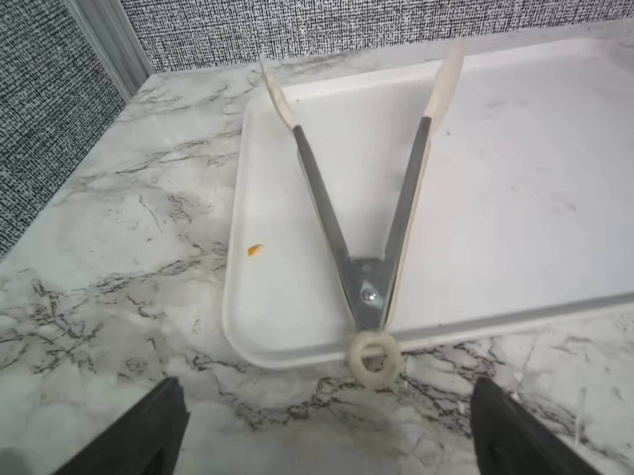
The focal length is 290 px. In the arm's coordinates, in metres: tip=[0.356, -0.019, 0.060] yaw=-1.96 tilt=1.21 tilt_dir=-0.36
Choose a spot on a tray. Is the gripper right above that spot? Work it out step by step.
Tray: pixel (575, 207)
Going straight down, the gripper lands at: (331, 424)
Gap right in the image: about 0.162 m
Gap up in the image: about 0.108 m
Image right, in the arm's axes = (cos(yaw), sin(yaw)) = (cos(-1.96), sin(-1.96)) = (-0.379, -0.925)
Image up, in the arm's axes = (-sin(yaw), cos(yaw)) = (0.925, -0.379)
Move = gap right * image right + gap up * image up = 0.162 * (-0.379, -0.925) + 0.108 * (0.925, -0.379) = (0.039, -0.191) m
Target = tip + move = (0.356, -0.019) + (0.039, -0.191) = (0.395, -0.210) m
Length of the move = sqrt(0.039^2 + (-0.191)^2) = 0.195 m
Lined up (within 0.02 m)? 0.195 >= 0.02, so no
